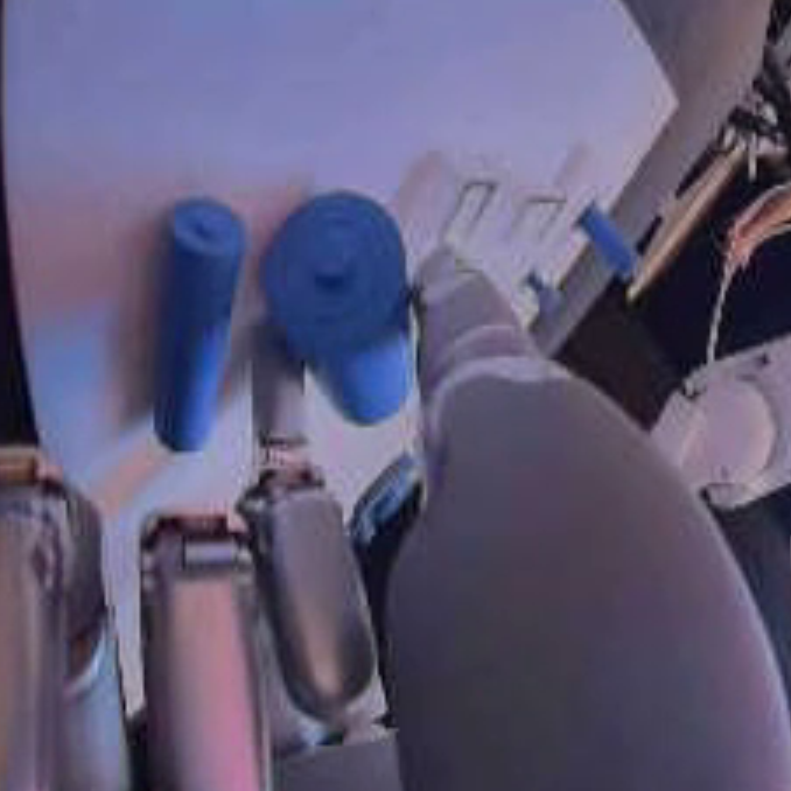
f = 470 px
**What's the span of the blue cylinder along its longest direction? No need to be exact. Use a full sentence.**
In real life, the blue cylinder is about 48 mm long.

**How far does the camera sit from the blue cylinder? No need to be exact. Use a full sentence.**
Measured from the camera, the blue cylinder is 82 mm away.

